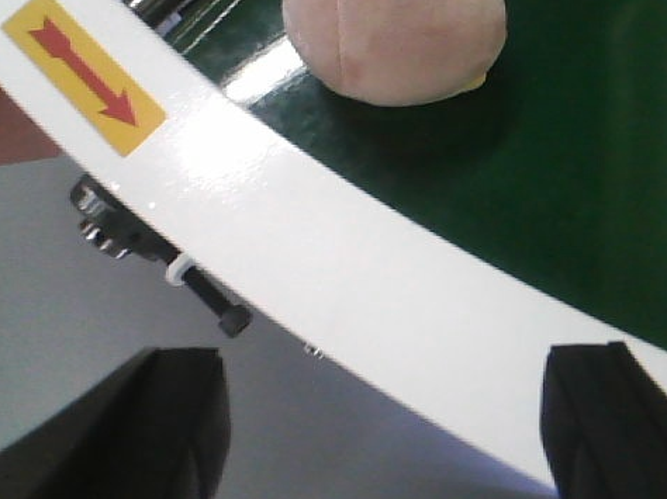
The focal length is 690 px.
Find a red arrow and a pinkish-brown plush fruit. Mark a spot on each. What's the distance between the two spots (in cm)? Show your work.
Red arrow: pixel (54, 41), depth ≈ 30.8 cm
Pinkish-brown plush fruit: pixel (394, 7), depth ≈ 26.2 cm
Gap across the image ≈ 14.9 cm
Depth gap = 30.8 − 26.2 = 4.6 cm
Distance = √(gap across the image² + depth gap²) = √(14.9² + 4.6²) = 15.6 cm
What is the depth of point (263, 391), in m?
1.105
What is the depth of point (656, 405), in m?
0.091
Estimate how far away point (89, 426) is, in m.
0.083
